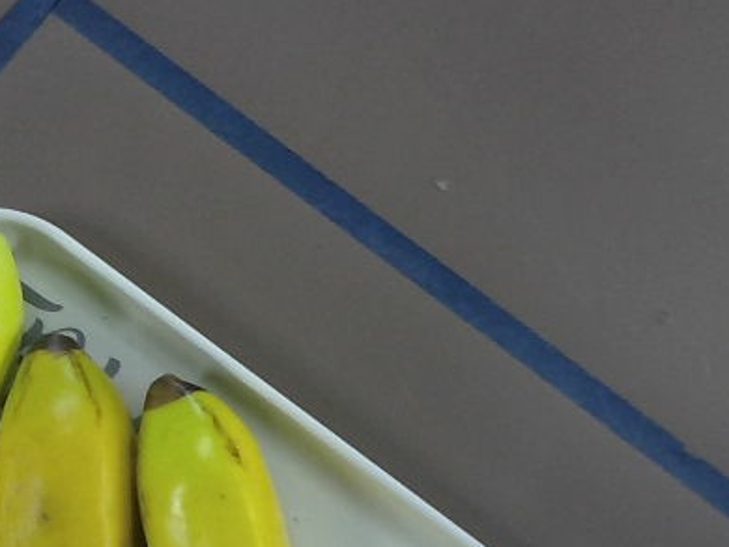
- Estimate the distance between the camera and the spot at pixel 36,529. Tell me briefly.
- It's 20.1 centimetres away.
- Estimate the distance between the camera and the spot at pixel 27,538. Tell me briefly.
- It's 20.0 centimetres away.
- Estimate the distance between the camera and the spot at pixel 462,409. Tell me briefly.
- It's 25.3 centimetres away.
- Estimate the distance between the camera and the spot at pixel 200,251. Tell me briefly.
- It's 24.8 centimetres away.
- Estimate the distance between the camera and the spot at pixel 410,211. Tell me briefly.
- It's 25.7 centimetres away.
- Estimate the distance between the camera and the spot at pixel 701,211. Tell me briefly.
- It's 27.0 centimetres away.
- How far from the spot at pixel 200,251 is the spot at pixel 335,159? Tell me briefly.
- Looks like 4.8 centimetres.
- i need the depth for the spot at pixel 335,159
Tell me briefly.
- Somewhere near 25.6 centimetres.
